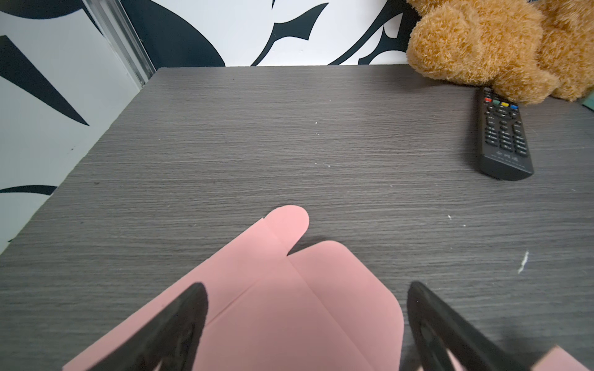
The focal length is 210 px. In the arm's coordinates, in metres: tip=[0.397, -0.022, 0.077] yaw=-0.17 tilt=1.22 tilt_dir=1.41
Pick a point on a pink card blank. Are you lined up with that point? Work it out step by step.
Pink card blank: pixel (302, 311)
Where the gripper would land if lowered vertically: (304, 324)
Offset right in the picture ≈ -0.001 m
Offset up in the picture ≈ 0.008 m
Picture right, in the arm's axes = (cos(yaw), sin(yaw)) = (cos(-0.17), sin(-0.17)) = (0.986, -0.169)
Picture up, in the arm's axes = (-sin(yaw), cos(yaw)) = (0.169, 0.986)
Move = offset right × picture right + offset up × picture up = -0.001 × (0.986, -0.169) + 0.008 × (0.169, 0.986) = (0.000, 0.008) m
Goal = tip + move = (0.397, -0.022) + (0.000, 0.008) = (0.397, -0.014) m
Distance to move = √(0.000² + 0.008²) = 0.008 m
Lined up (within 0.02 m)? 0.008 < 0.02, so yes
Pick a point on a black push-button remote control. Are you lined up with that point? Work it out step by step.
Black push-button remote control: pixel (504, 160)
Where the gripper would land if lowered vertically: (304, 324)
Offset right in the picture ≈ 0.194 m
Offset up in the picture ≈ 0.118 m
Picture right, in the arm's axes = (cos(yaw), sin(yaw)) = (cos(-0.17), sin(-0.17)) = (0.986, -0.169)
Picture up, in the arm's axes = (-sin(yaw), cos(yaw)) = (0.169, 0.986)
Move = offset right × picture right + offset up × picture up = 0.194 × (0.986, -0.169) + 0.118 × (0.169, 0.986) = (0.211, 0.084) m
Goal = tip + move = (0.397, -0.022) + (0.211, 0.084) = (0.608, 0.062) m
Distance to move = √(0.211² + 0.084²) = 0.227 m
Lined up (within 0.02 m)? 0.227 ≥ 0.02, so no
